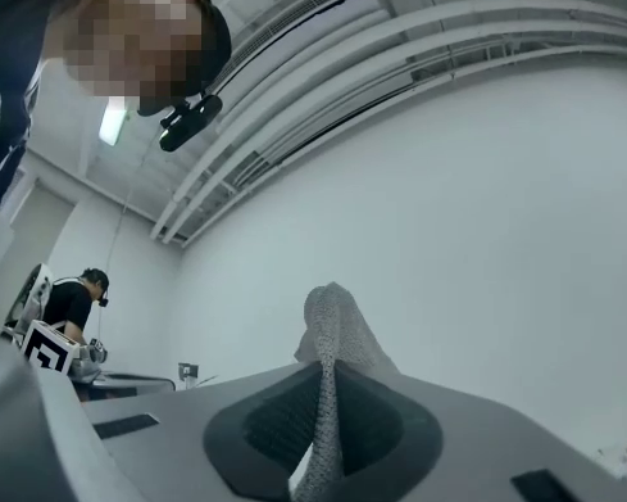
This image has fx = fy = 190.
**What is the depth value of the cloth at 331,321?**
0.4 feet

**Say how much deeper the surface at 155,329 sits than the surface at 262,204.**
1.5 feet

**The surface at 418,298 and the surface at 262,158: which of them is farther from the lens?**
the surface at 262,158

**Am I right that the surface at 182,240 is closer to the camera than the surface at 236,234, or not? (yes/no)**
no

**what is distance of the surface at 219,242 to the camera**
6.5 feet

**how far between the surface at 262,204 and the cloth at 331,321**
5.5 feet

